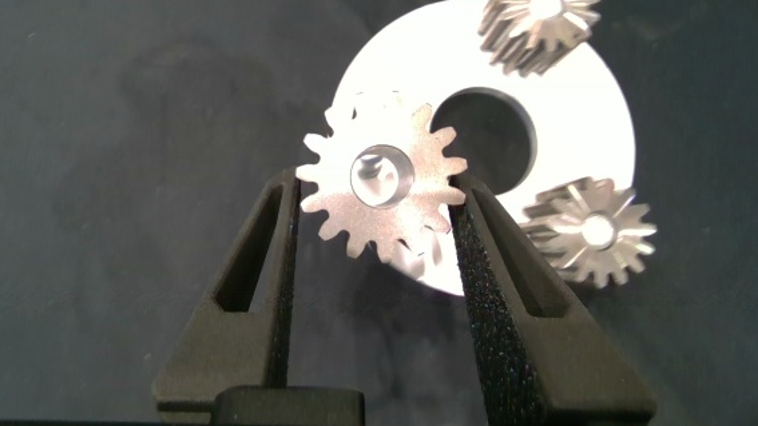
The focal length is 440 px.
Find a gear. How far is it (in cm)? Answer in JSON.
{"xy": [388, 203], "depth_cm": 10.9}
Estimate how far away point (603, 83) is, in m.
0.204
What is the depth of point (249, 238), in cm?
9.3
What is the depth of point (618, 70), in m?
0.212
